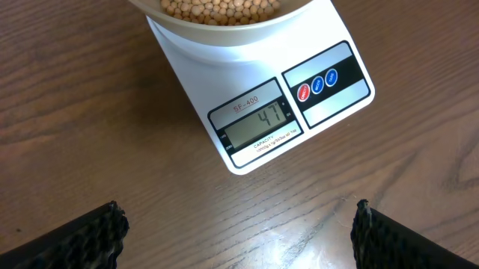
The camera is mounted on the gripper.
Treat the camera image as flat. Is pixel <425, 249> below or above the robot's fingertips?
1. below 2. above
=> 1
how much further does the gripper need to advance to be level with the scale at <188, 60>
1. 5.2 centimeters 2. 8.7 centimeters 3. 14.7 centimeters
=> 3
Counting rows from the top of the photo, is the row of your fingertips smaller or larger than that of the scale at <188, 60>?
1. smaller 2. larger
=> 2
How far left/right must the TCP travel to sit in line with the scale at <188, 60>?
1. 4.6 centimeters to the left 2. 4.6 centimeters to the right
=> 1
